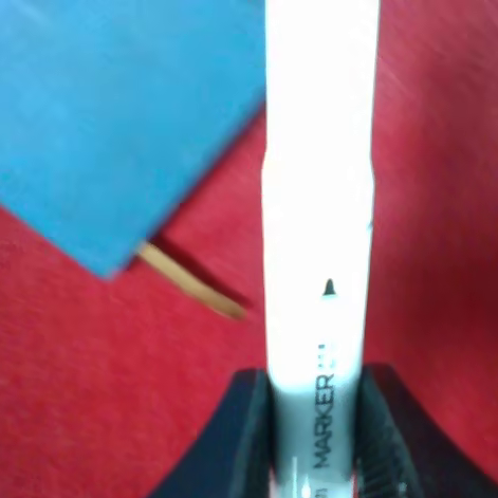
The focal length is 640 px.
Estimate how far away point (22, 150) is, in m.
0.198
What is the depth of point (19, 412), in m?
0.243
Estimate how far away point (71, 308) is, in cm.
23.1
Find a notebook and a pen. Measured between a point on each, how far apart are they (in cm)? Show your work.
Notebook: at (103, 117), depth ≈ 19.7 cm
Pen: at (318, 210), depth ≈ 9.0 cm
Offset in the image plane ≈ 7.1 cm
Depth offset = 19.7 - 9.0 = 10.7 cm
Distance = √(offset in the image plane² + depth offset²) = √(7.1² + 10.7²) = 12.8 cm
